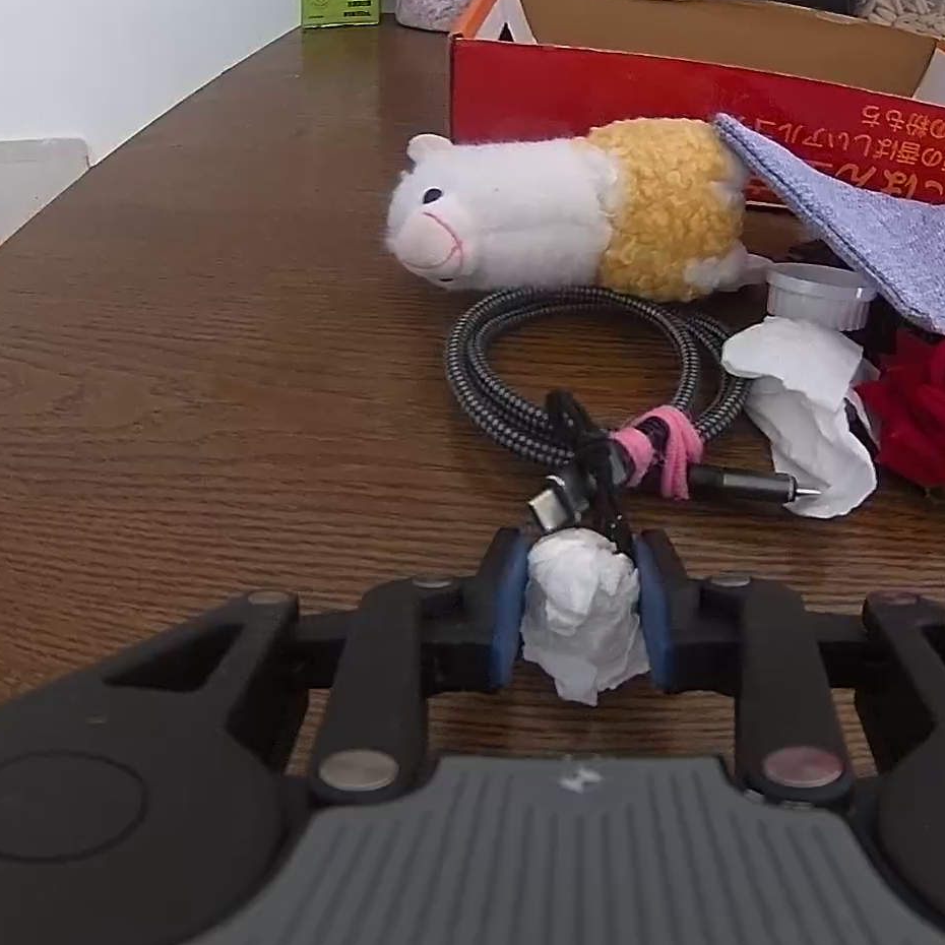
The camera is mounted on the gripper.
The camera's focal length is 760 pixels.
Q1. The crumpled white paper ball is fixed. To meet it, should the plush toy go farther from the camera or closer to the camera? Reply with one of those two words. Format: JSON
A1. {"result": "closer"}

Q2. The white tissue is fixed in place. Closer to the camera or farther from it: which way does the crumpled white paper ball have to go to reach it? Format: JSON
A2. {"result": "farther"}

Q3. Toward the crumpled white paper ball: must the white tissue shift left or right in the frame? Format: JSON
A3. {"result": "left"}

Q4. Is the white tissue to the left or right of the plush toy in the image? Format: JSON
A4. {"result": "right"}

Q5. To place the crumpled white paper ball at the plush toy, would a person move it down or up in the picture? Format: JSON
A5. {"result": "up"}

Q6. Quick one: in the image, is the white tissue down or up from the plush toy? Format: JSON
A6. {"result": "down"}

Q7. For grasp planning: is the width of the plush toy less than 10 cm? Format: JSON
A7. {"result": true}

